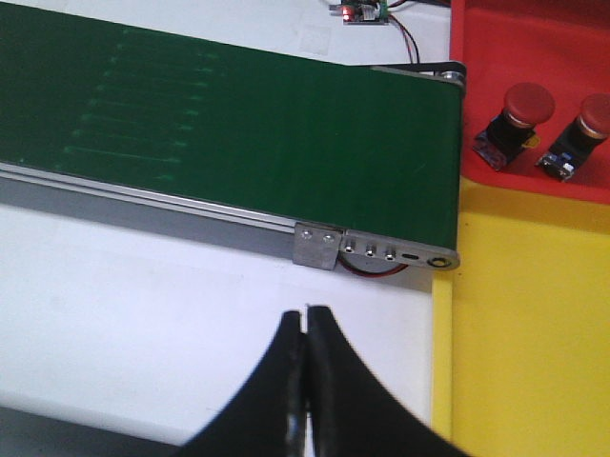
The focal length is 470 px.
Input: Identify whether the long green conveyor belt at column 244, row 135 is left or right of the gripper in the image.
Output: Left.
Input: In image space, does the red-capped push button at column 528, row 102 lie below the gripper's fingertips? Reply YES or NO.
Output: NO.
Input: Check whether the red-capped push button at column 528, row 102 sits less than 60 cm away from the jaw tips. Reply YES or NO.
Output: YES.
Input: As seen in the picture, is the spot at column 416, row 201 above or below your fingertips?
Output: Above.
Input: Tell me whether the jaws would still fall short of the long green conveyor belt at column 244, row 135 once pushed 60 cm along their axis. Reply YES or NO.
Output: NO.
